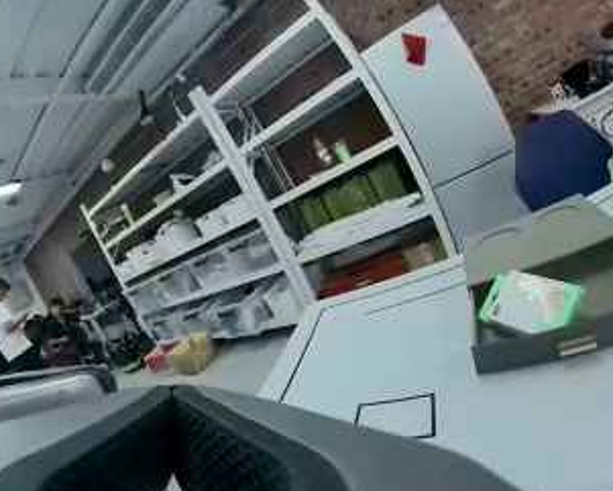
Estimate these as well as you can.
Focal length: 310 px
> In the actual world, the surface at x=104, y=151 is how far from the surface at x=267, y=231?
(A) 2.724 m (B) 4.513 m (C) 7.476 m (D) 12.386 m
(A) 2.724 m
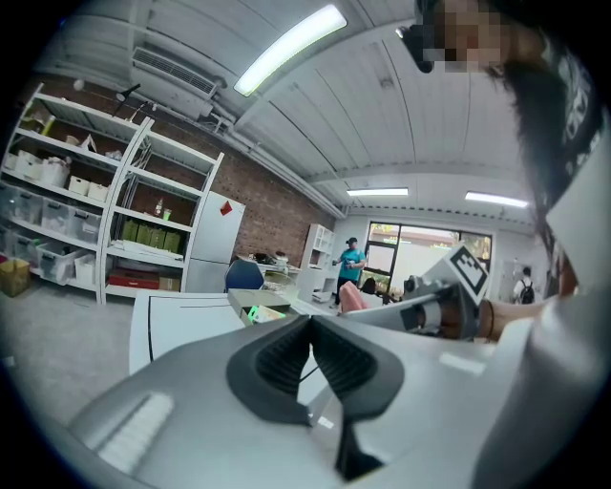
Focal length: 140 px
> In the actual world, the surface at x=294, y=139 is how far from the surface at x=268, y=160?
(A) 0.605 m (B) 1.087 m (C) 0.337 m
(A) 0.605 m
